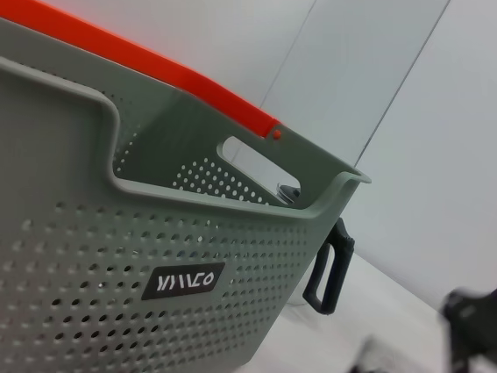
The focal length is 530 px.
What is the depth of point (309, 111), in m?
0.788
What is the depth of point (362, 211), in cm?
100.1
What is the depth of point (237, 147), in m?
0.705
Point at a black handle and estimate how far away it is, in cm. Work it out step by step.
Location: (337, 239)
Opposite edges: (316, 310), (344, 226)
Apparent size = √((344 - 316)² + (310 - 226)²) = 89 px
Actual size ≈ 9.8 cm
Depth = focal length × actual size / apparent size = 530 × 9.8 / 89 = 58.4 cm
